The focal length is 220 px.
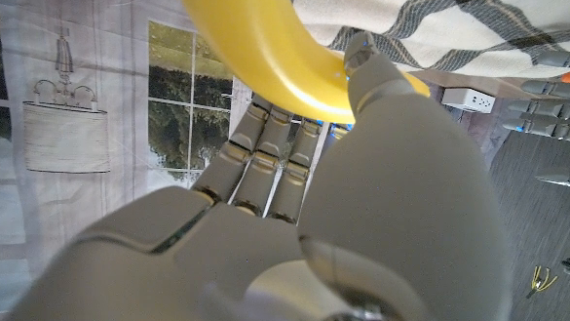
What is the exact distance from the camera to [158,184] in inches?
18.62

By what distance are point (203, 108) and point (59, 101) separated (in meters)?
0.224

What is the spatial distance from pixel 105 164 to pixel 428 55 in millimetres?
613

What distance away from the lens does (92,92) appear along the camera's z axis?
408 mm

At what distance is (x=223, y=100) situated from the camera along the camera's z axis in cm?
47.4

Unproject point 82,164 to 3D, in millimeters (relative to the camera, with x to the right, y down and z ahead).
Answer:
(-374, 8, 429)

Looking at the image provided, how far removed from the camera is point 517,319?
4.222 ft

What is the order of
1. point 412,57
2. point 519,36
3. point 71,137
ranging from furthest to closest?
point 71,137
point 412,57
point 519,36

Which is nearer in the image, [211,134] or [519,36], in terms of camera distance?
[519,36]

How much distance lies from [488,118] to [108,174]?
3.516 ft

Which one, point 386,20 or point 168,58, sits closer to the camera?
point 386,20

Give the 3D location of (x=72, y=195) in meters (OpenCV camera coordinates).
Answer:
(-0.399, 0.062, 0.436)

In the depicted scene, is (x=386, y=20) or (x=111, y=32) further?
(x=111, y=32)

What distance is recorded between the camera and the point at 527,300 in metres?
1.251

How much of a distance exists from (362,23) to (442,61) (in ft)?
0.666

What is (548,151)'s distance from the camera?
1197mm

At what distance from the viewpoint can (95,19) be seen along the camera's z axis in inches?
15.32

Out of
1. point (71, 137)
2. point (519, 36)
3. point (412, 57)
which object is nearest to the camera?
point (519, 36)

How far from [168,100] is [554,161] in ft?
6.445

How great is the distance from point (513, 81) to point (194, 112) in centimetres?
69.8

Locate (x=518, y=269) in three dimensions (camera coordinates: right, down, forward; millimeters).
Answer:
(1533, 661, 1299)

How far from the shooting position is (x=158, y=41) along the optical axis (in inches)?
16.55

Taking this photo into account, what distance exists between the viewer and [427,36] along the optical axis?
0.984 ft
